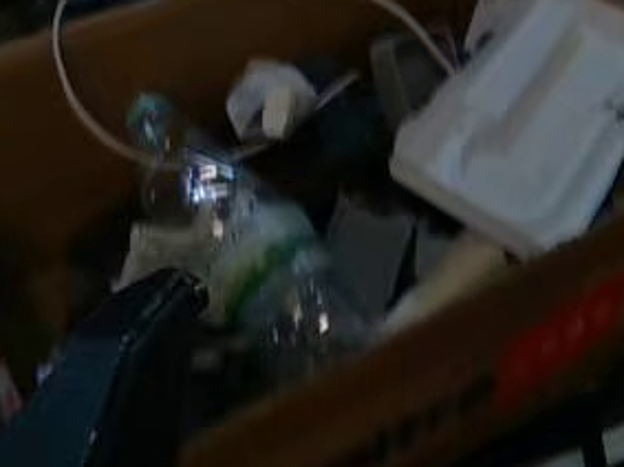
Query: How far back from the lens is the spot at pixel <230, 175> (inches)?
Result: approximately 20.4 in
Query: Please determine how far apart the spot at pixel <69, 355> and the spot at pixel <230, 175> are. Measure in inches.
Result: approximately 17.2 in
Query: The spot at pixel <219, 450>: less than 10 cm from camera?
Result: no
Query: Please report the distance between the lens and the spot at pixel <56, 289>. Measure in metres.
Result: approximately 0.665 m
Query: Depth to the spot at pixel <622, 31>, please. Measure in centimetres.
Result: approximately 54.2 cm
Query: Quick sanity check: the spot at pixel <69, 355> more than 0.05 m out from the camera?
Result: yes
